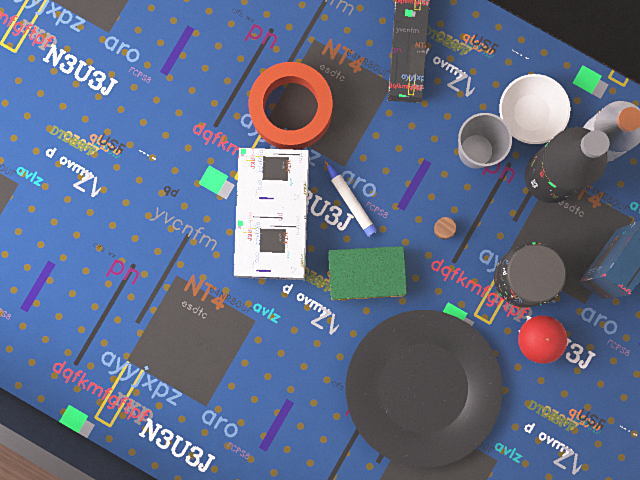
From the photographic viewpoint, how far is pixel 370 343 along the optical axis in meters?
1.74

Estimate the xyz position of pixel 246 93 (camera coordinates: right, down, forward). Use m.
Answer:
(-0.103, -0.206, 1.784)

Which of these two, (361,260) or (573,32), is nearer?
(361,260)

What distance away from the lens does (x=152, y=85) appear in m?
1.79

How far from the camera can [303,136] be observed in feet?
5.67

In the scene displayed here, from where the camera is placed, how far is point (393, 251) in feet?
5.66

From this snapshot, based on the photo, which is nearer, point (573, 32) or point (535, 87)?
point (535, 87)

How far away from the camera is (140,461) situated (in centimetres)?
174.5

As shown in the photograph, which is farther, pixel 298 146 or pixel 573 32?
pixel 573 32

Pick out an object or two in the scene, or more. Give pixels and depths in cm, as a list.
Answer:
- marker (351, 201): 175.5 cm
- jar (530, 275): 163.9 cm

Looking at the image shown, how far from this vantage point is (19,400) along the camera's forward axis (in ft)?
5.70

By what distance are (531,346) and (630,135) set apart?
30.8 centimetres

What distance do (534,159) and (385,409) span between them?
39.7 centimetres

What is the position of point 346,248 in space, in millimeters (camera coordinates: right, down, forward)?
(37, 12, 1765)

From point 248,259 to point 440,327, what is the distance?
0.28 meters

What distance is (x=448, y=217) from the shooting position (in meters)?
1.75

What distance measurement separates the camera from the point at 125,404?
175.1cm

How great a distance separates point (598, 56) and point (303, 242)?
1.08 metres
